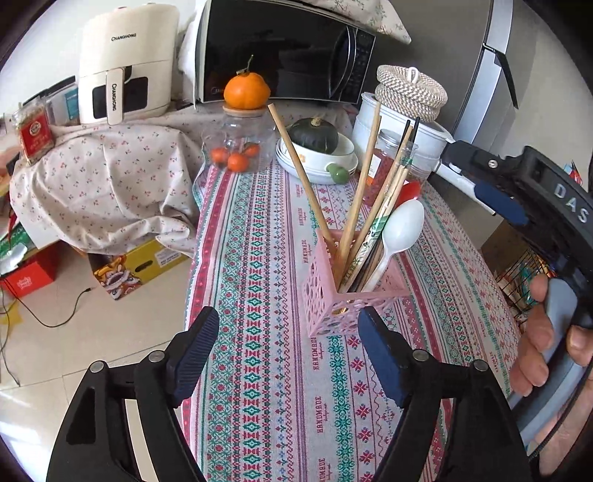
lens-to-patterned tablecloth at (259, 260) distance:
29.7 cm
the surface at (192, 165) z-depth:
47.0 cm
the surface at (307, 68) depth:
41.8 cm
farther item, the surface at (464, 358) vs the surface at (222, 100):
the surface at (222, 100)
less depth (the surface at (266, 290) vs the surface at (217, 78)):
the surface at (266, 290)
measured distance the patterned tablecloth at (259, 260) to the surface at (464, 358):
33.9 cm
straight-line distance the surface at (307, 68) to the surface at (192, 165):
36.5 cm
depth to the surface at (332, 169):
36.9 cm
